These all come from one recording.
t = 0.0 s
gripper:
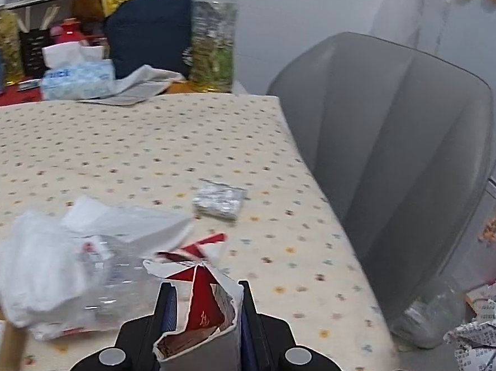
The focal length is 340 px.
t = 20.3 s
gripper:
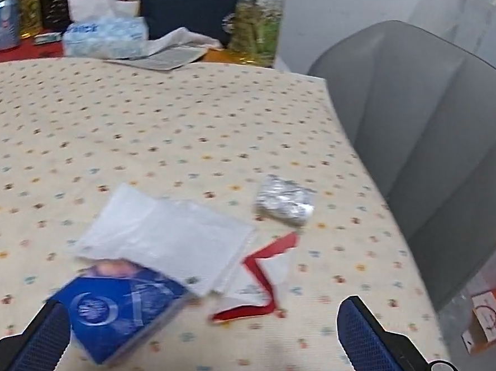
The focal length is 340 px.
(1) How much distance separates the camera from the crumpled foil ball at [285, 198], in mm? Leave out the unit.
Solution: 263
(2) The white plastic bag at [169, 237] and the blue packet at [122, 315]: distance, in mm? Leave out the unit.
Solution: 59
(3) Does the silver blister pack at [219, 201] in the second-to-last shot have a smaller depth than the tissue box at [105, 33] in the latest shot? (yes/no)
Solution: yes
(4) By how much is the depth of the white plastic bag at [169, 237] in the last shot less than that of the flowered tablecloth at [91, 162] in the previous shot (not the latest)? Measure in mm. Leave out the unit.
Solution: 195
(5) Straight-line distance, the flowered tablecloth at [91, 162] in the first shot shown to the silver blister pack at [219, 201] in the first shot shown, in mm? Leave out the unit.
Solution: 186
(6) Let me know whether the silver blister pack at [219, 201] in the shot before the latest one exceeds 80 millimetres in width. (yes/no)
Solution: no
